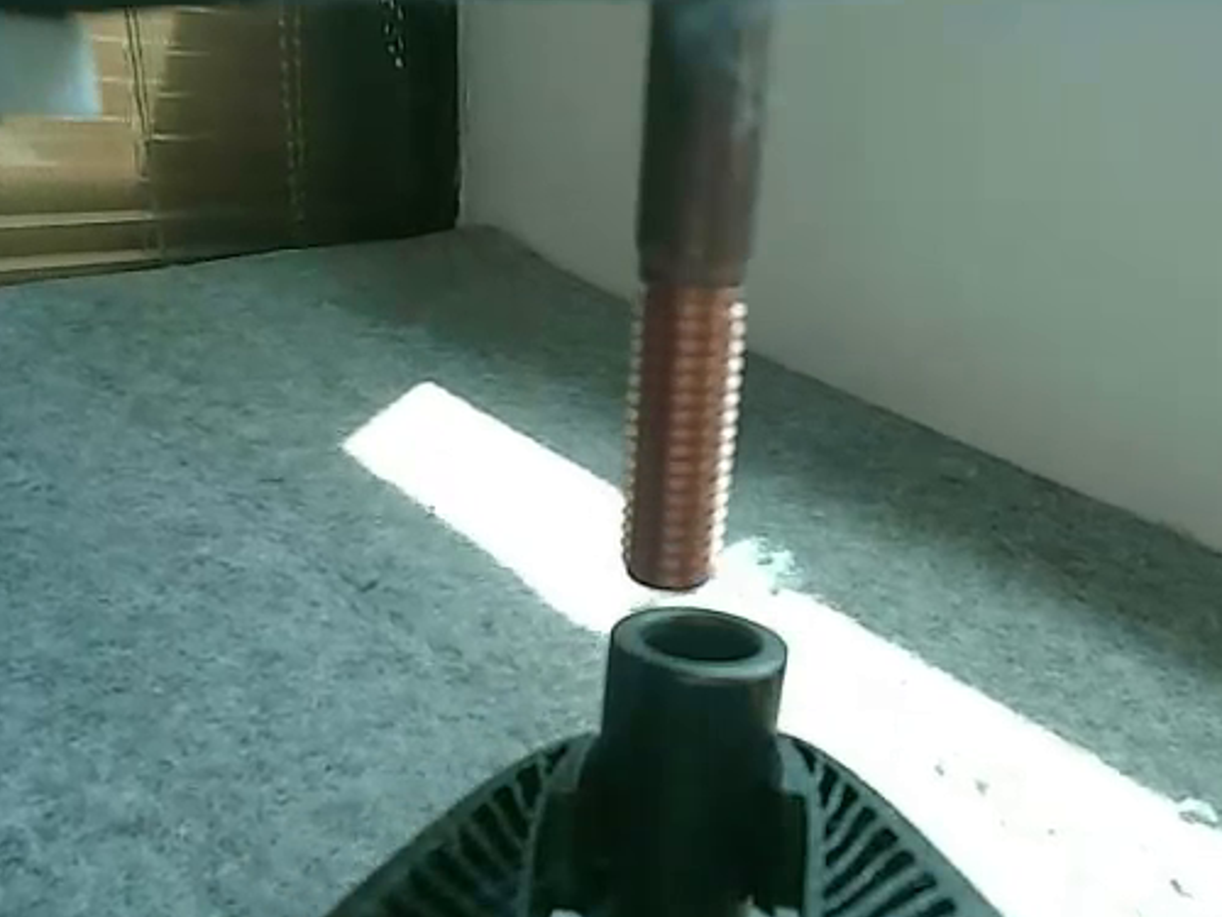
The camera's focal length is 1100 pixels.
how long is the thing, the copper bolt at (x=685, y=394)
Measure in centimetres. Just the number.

2.8

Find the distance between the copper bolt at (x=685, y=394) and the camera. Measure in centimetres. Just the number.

9.9

